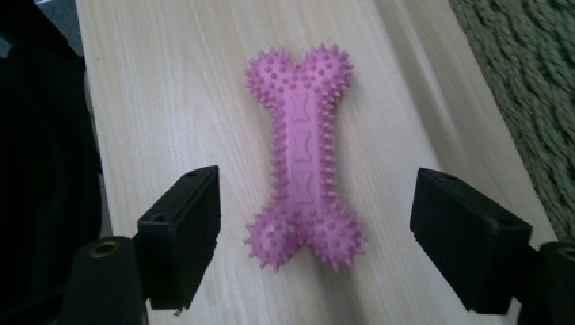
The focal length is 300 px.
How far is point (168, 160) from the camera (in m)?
0.181
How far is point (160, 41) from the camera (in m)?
0.200
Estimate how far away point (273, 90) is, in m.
0.158
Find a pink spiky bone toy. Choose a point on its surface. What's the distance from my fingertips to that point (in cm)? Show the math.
Where the fingertips would meet: pixel (310, 179), depth: about 11.2 cm
Pink spiky bone toy: pixel (305, 217), depth: about 13.9 cm
Forward = object depth - fingertip depth = 13.9 - 11.2 = 2.7 cm
Right of the fingertips: about 0.0 cm
Down from the fingertips: about 1.9 cm
Total distance = sqrt(forward^2 + right^2 + down^2) = sqrt(2.7^2 + 0.0^2 + 1.9^2) = 3.3 cm
